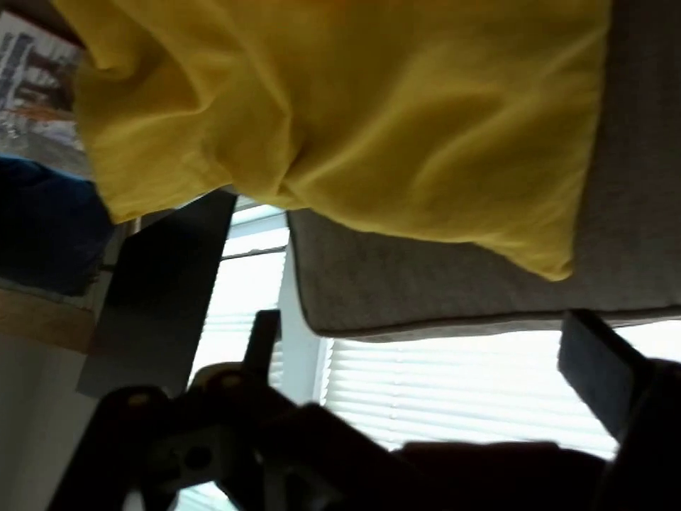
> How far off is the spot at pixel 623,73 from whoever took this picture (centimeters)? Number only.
30.3
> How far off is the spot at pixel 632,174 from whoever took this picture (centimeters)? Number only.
31.6
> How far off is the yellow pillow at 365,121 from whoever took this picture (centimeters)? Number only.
30.3
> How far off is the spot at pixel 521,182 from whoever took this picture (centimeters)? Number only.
31.2
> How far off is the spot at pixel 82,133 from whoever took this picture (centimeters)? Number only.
38.3
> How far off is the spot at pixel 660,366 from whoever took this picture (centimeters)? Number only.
12.5
